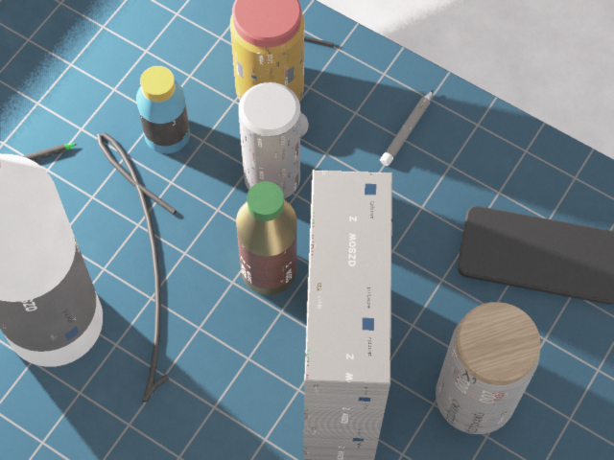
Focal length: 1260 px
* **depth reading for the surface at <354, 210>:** 37.1 inches
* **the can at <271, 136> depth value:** 42.1 inches
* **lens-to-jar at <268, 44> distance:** 43.8 inches
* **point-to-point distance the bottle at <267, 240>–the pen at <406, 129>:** 9.1 inches
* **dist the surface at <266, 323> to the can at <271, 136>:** 7.0 inches
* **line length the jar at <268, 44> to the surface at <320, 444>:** 13.8 inches
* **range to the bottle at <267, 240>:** 41.2 inches
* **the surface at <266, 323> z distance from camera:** 44.7 inches
